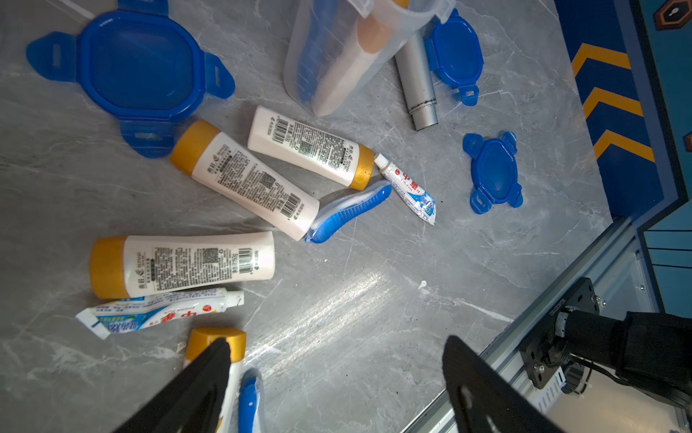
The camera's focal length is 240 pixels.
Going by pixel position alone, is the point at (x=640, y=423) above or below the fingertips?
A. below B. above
A.
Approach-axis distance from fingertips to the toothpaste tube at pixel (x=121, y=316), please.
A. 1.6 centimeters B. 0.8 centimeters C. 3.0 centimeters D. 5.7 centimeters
D.
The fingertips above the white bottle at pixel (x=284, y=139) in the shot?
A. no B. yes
A.
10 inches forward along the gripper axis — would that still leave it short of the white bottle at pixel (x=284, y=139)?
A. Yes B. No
B.
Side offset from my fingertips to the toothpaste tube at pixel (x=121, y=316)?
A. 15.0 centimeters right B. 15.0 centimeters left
B.
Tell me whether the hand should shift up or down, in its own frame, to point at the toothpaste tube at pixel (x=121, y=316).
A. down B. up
A.
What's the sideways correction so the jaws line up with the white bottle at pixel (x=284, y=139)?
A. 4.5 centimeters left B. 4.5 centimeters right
A.
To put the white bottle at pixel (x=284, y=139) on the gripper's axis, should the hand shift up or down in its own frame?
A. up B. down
A.
